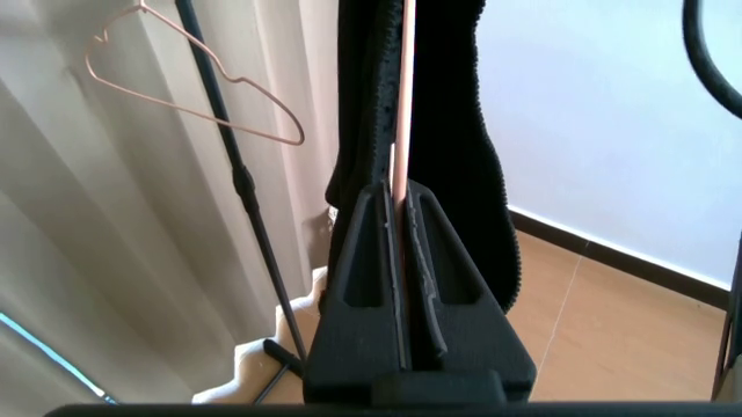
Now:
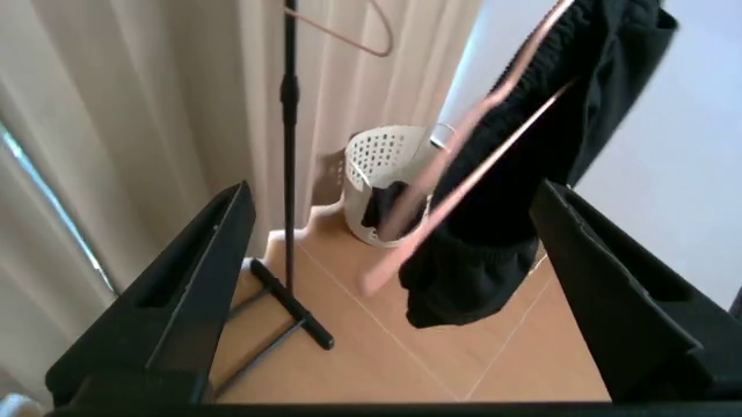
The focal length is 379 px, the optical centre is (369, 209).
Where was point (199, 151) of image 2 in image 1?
[182, 251]
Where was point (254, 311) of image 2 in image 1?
[276, 388]
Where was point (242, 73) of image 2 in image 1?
[203, 171]
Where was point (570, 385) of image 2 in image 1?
[621, 393]
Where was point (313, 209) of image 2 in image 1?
[315, 272]
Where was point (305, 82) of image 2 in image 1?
[268, 161]
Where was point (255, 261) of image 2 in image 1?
[267, 340]
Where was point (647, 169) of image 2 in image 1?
[628, 153]
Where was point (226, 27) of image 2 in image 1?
[176, 134]
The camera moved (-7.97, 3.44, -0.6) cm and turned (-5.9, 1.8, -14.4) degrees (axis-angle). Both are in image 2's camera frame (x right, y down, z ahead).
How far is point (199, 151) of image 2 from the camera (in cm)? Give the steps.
Match in image 1: (182, 251)
Lens distortion: small
With the camera's turn undone = (182, 251) rotated by (5.9, -1.8, 14.4) degrees = (167, 163)
Disparity in x = 167 − 199 = -32 px
Pixels from centre = 167 − 369 = -202 px
Depth = (focal length × move right − pixels from centre × move ahead) / disparity = (379 × (-7.97) − (-202) × (-0.6)) / (-32) = (-3020.63 − 121.2) / (-32) = -3141.83 / (-32) = 98.2 cm
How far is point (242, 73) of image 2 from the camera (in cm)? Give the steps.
Match in image 1: (203, 171)
Lens distortion: small
With the camera's turn undone = (203, 171) rotated by (5.9, -1.8, 14.4) degrees = (205, 87)
Disparity in x = 205 − 242 = -37 px
Pixels from centre = 205 − 369 = -164 px
Depth = (focal length × move right − pixels from centre × move ahead) / disparity = (379 × (-7.97) − (-164) × (-0.6)) / (-37) = (-3020.63 − 98.4) / (-37) = -3119.03 / (-37) = 84.3 cm
